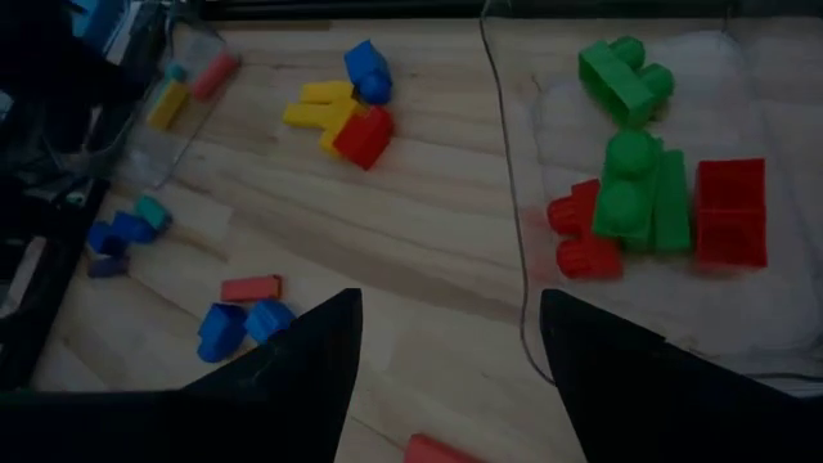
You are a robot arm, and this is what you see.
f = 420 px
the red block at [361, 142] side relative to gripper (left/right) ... left
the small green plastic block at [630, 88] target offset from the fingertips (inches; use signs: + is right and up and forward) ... [+5.5, +1.9, +8.3]
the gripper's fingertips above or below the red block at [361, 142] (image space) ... below
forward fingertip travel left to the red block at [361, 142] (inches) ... 11.9
